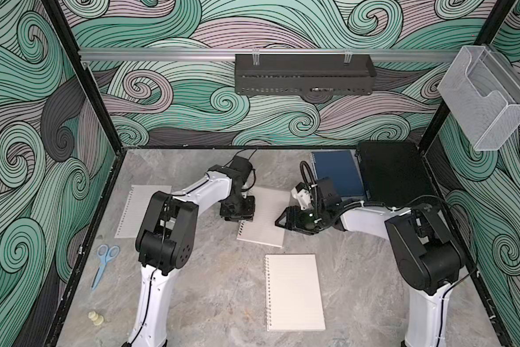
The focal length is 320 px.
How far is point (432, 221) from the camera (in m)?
0.559
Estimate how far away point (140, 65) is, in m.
1.023
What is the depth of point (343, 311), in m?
0.849
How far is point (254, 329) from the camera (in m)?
0.818
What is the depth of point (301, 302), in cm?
85.1
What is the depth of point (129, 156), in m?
1.210
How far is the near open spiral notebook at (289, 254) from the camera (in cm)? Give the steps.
Edge pixels: (265, 254), (313, 254)
Physical span ≈ 14.3 cm
Span in the image = 313 − 265 = 48 px
Depth = focal length × physical span / span in the image = 320 × 14.3 / 48 = 95.3 cm
